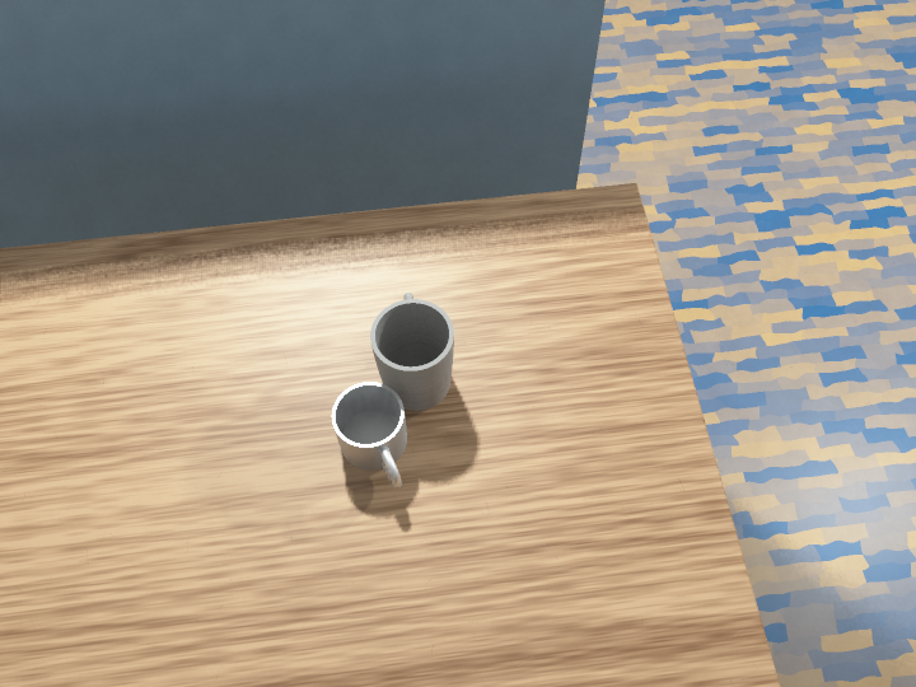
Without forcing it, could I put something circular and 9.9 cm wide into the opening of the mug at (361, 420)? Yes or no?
no
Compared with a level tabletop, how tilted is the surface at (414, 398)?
86 degrees
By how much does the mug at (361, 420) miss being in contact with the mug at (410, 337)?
0.6 cm
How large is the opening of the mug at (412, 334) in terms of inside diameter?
7.5 cm
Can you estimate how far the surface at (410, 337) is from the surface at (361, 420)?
10.3 cm
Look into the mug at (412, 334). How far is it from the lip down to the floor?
9.8 cm
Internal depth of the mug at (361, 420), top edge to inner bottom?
5.6 cm
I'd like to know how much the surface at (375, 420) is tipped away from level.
0 degrees
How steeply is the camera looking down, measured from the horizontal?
60 degrees
